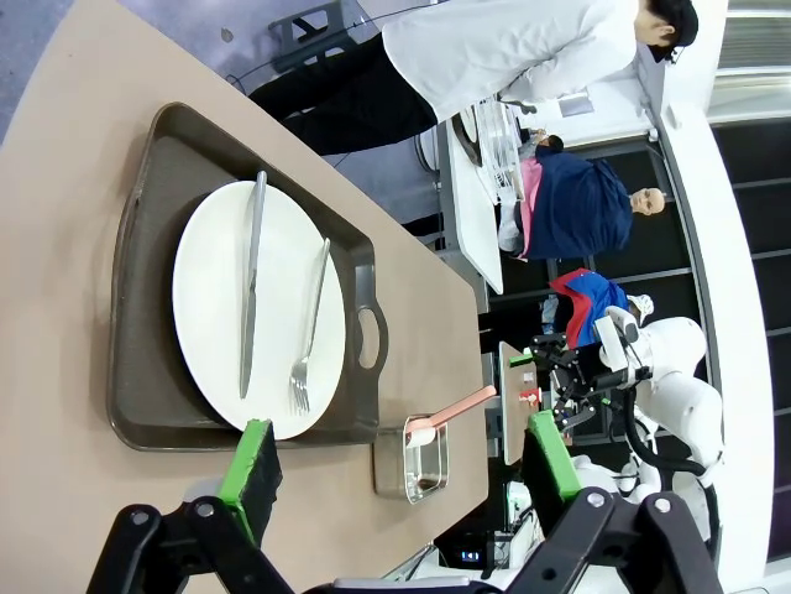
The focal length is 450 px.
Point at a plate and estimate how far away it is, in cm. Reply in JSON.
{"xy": [211, 311], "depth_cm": 36.7}
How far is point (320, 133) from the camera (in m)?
1.225
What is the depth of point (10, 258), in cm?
21.4
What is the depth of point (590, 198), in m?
2.118
